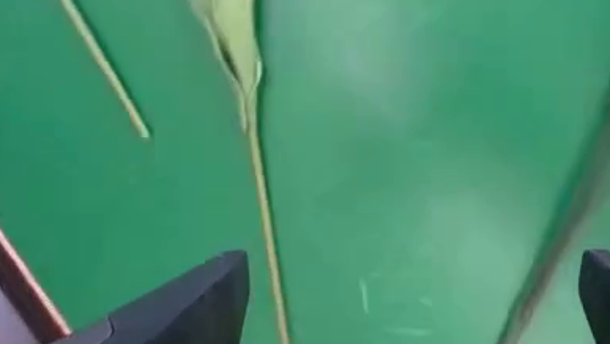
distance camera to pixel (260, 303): 11 inches
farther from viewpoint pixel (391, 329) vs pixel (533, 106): pixel (391, 329)
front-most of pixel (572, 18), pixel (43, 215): pixel (572, 18)
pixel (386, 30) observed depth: 9 inches
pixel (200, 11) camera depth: 10 inches
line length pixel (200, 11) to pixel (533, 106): 6 inches
